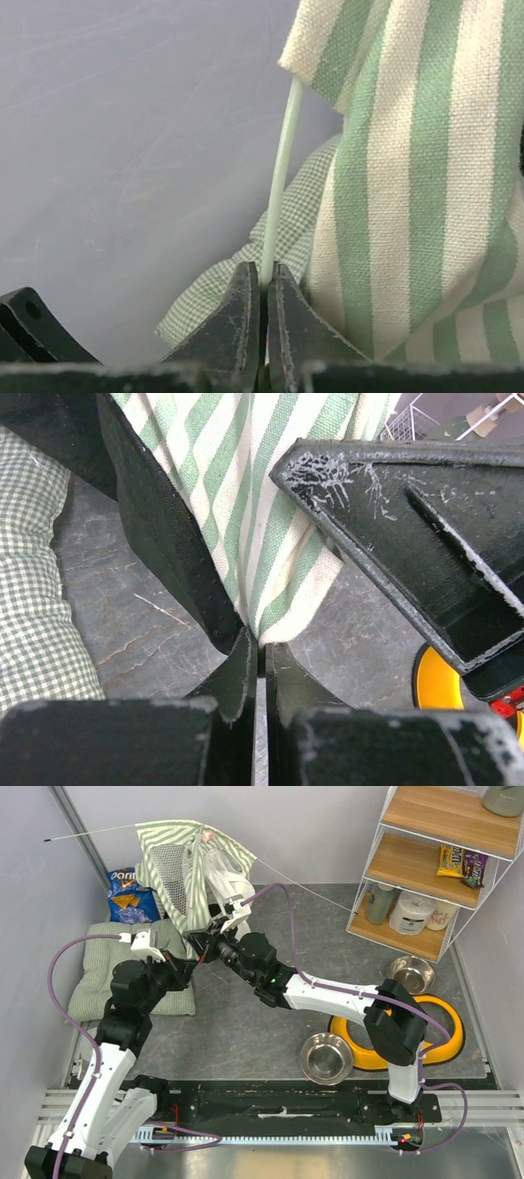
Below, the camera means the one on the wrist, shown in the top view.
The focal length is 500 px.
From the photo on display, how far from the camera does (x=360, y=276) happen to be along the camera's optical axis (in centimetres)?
12.7

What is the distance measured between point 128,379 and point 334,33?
10.5 cm

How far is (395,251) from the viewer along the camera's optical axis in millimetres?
125

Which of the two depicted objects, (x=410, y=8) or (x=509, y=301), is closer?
(x=410, y=8)

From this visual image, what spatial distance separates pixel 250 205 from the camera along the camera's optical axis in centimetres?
62.0

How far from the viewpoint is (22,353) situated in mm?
151

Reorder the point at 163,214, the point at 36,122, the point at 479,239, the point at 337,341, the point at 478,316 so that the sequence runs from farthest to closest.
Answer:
the point at 163,214 → the point at 36,122 → the point at 478,316 → the point at 479,239 → the point at 337,341

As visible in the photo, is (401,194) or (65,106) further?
(65,106)

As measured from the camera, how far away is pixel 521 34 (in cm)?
11.3

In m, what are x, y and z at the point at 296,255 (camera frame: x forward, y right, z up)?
(0.531, 0.037, -0.063)

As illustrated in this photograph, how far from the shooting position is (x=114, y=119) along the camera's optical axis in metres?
0.511

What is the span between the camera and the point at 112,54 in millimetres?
493

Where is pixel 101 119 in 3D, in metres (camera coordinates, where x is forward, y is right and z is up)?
(0.505, -0.161, 0.077)

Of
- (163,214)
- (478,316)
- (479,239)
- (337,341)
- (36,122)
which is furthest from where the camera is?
(163,214)

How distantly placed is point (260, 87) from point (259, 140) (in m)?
0.062

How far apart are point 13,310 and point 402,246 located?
0.124 meters

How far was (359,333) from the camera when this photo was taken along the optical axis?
0.129 m

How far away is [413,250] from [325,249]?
0.074ft

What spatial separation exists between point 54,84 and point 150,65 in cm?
9.4

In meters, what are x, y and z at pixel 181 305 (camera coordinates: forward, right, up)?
(0.561, -0.091, -0.124)

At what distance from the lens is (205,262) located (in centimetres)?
61.3

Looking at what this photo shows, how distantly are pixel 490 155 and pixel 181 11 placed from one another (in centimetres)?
45.6
